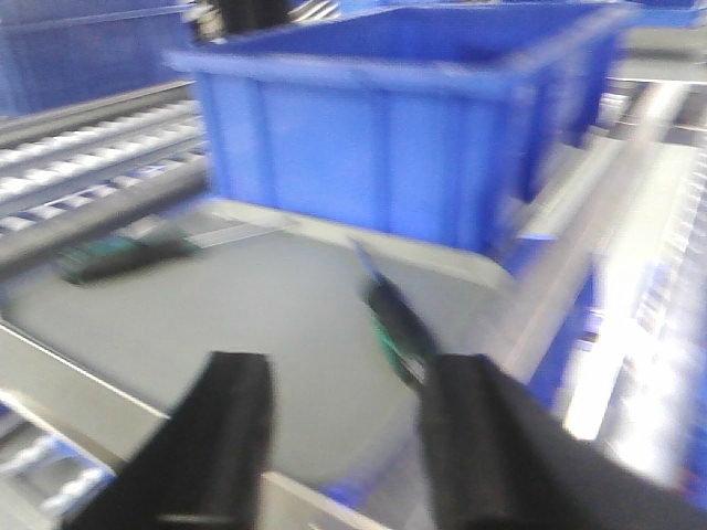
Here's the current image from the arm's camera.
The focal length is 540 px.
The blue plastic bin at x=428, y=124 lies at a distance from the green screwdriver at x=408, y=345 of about eighteen centimetres.
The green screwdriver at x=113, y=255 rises two centimetres from the table.
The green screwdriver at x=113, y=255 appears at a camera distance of forty-seven centimetres.
